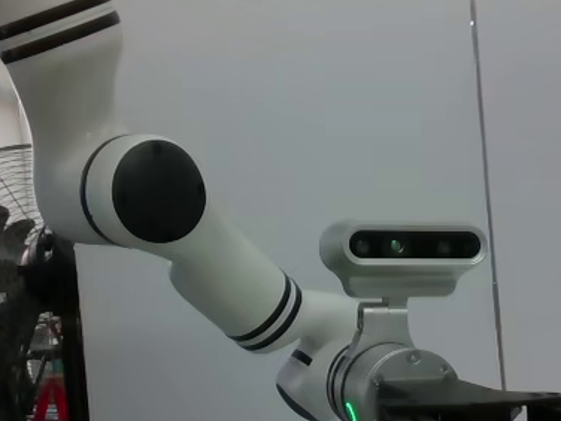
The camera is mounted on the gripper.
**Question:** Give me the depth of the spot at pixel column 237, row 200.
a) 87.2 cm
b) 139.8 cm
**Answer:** a

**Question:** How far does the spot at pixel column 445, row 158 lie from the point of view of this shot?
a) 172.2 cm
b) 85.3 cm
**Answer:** b

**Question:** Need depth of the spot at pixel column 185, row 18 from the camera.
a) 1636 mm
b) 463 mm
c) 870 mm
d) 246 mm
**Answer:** c

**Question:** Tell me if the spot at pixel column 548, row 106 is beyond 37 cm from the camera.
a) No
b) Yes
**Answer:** b

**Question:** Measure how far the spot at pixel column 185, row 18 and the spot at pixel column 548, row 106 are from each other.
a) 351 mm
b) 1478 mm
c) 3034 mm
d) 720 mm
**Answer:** a

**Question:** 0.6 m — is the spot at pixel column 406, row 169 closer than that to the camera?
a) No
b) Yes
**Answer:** a

